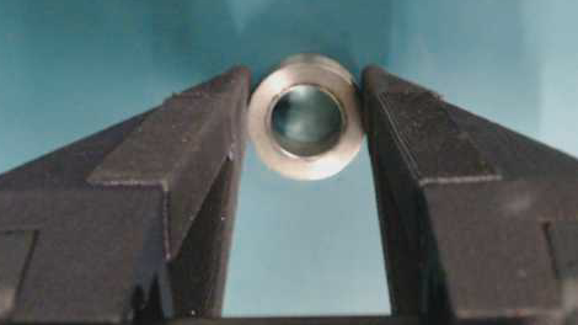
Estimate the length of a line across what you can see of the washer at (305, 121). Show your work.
Actual size ≈ 2.6 cm
Opposite edges: (299, 55), (311, 179)
Size in the image = √((311 − 299)² + (179 − 55)²) = 125 px
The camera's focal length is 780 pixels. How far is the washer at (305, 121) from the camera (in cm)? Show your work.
Depth = focal length × actual size ÷ size in the image = 780 × 2.6 ÷ 125 = 16.2 cm
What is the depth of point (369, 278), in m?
0.174
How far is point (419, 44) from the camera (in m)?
0.166
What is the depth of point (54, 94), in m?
0.166
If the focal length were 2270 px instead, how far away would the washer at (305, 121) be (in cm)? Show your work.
Depth = focal length × actual size ÷ size in the image = 2270 × 2.6 ÷ 125 = 47.2 cm
